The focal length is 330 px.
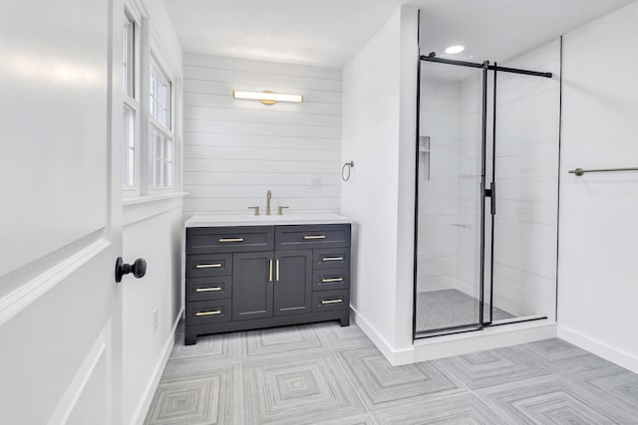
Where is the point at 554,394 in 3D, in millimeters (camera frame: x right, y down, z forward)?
(1418, 1098, 2008)

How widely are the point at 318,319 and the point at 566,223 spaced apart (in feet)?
7.19

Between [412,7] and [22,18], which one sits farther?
[412,7]

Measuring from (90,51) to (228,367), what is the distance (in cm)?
220

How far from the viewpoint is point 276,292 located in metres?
2.84

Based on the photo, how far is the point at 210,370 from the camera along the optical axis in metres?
2.27

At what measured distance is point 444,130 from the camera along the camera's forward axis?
2.51 metres

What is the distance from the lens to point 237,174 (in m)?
3.29

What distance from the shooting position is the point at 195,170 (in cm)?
318

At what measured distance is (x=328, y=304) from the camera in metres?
2.97

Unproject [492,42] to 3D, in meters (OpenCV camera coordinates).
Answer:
(1.45, -1.42, 2.77)

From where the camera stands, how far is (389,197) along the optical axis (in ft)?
8.09

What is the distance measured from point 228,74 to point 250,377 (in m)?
2.67

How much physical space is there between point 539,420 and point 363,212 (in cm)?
181

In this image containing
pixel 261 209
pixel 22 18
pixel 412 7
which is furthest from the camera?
pixel 261 209

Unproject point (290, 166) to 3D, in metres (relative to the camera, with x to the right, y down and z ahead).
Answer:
(-0.29, -0.47, 3.42)

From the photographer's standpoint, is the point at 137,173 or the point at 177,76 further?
the point at 177,76

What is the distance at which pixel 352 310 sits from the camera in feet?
10.4

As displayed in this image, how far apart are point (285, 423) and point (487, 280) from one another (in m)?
1.88

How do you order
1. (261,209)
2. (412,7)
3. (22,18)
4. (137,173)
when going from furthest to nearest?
(261,209)
(412,7)
(137,173)
(22,18)

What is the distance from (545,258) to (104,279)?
318cm

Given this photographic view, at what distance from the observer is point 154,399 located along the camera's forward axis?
1.93 meters
